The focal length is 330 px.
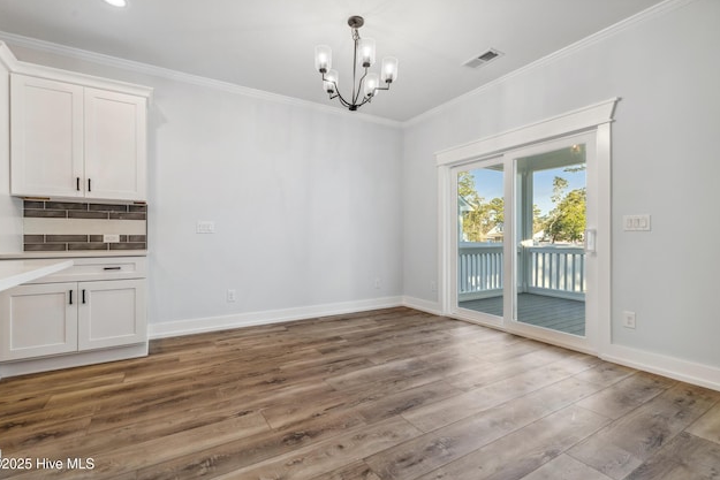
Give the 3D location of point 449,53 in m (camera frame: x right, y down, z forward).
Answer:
(0.85, -1.76, 3.12)

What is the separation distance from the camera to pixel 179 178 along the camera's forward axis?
3.50 metres

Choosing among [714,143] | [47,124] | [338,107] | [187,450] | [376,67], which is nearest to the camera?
[187,450]

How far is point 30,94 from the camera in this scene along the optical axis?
2.61 metres

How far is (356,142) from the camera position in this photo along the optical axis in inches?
183

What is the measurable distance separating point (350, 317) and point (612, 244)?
2.86m

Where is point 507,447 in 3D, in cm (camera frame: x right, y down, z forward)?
(72, 101, 162)

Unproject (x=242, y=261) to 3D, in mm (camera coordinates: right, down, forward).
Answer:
(-1371, 256, 3846)

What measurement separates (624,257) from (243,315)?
3.75m

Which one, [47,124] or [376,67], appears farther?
[376,67]

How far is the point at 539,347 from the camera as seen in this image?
3121mm

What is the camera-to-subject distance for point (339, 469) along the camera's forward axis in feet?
4.79

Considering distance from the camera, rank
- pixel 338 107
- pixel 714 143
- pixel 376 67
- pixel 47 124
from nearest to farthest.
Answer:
pixel 714 143 → pixel 47 124 → pixel 376 67 → pixel 338 107

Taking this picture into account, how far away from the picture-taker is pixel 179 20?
8.68 ft

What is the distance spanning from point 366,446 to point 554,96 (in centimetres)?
337

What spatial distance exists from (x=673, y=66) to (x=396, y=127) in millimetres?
3146

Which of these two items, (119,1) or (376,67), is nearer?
(119,1)

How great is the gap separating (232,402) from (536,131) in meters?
3.52

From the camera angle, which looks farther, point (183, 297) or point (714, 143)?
point (183, 297)

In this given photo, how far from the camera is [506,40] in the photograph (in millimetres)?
2924

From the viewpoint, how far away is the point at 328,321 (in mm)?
4052

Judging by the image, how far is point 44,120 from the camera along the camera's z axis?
2666 millimetres

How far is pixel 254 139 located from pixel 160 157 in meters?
1.00
